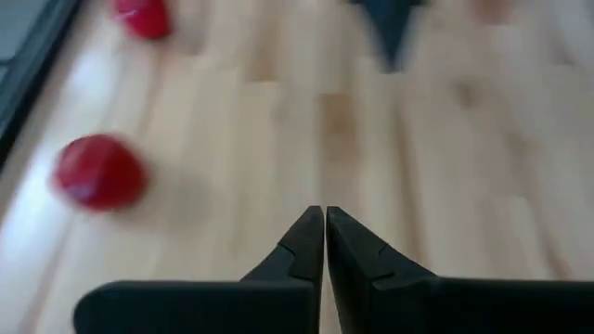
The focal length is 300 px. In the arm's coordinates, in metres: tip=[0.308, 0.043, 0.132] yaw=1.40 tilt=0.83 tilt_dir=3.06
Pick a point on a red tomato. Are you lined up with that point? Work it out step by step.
Red tomato: at (99, 174)
Spot straight below the gripper: (332, 277)
Error right in the image ≈ -0.177 m
Error up in the image ≈ 0.072 m
Image right, in the arm's axes = (cos(yaw), sin(yaw)) = (cos(1.40), sin(1.40)) = (0.170, 0.985)
Image up, in the arm's axes = (-sin(yaw), cos(yaw)) = (-0.985, 0.170)
Move = error right * image right + error up * image up = -0.177 * (0.170, 0.985) + 0.072 * (-0.985, 0.170) = (-0.101, -0.162) m
New position = tip + move = (0.308, 0.043) + (-0.101, -0.162) = (0.207, -0.119) m
Distance to move = sqrt((-0.101)^2 + (-0.162)^2) = 0.191 m
Lined up (within 0.02 m)? 0.191 >= 0.02, so no
